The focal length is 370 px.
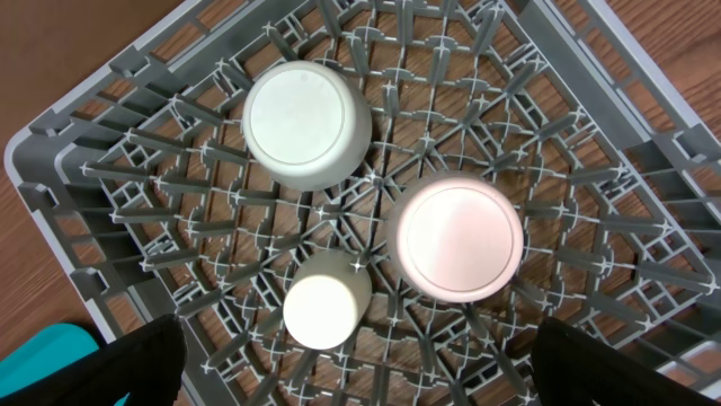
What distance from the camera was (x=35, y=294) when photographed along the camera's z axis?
0.43 meters

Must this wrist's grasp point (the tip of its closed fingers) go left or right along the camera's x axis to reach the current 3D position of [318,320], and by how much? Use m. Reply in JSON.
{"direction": "left", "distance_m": 0.029}

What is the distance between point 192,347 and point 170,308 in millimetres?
49

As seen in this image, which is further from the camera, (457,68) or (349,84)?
(457,68)

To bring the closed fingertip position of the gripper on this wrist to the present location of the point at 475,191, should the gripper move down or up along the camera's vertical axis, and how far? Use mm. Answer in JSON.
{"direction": "up", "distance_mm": 43}

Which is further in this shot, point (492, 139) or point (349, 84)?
point (492, 139)

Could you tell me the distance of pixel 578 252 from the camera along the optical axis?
33.2 cm

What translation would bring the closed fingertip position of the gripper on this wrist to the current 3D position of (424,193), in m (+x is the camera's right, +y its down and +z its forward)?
(0.053, -0.041, 0.196)

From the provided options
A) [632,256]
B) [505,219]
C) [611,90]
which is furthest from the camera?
[632,256]

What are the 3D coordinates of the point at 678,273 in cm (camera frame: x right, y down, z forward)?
(28.5, 6.4, 32.1)

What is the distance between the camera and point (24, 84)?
380mm

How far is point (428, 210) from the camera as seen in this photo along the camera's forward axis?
28.9cm

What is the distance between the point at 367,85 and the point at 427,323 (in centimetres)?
25.5

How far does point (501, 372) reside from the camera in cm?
35.0

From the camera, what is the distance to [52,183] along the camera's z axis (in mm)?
358

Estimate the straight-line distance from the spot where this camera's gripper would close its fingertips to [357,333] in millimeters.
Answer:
301

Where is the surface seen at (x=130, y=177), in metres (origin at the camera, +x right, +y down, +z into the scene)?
(-0.241, -0.025, 0.386)

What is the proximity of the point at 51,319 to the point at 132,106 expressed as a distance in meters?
0.28

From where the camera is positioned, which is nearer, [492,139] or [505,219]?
[505,219]

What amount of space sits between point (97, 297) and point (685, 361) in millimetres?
518

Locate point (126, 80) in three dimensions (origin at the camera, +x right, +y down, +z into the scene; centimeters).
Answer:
(-21.6, -11.3, 33.9)

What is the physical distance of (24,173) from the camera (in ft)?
1.10

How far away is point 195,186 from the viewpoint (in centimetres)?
38.1

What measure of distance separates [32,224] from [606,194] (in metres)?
0.65

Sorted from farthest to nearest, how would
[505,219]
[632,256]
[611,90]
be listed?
[632,256] → [611,90] → [505,219]

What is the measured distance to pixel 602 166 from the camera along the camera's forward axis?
0.36 m

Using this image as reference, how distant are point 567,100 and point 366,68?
0.21m
